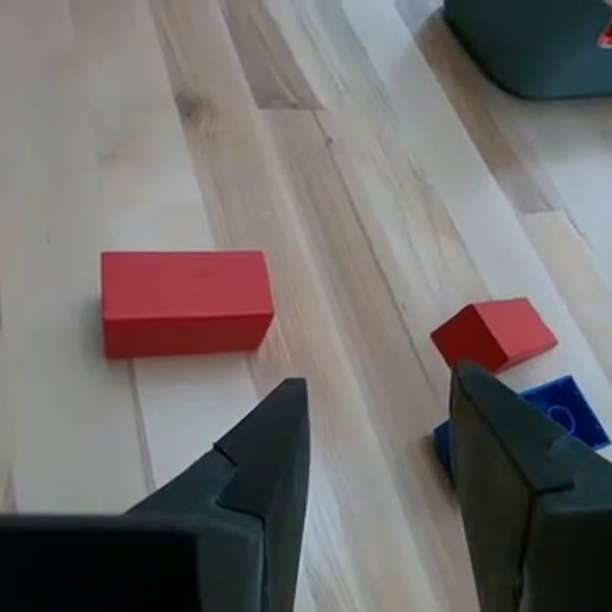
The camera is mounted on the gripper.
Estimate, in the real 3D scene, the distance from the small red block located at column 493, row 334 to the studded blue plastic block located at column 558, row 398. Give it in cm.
4 cm
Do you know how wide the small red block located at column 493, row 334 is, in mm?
29 mm
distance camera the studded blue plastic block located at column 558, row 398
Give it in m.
0.23 m
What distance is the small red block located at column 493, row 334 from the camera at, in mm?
233 mm
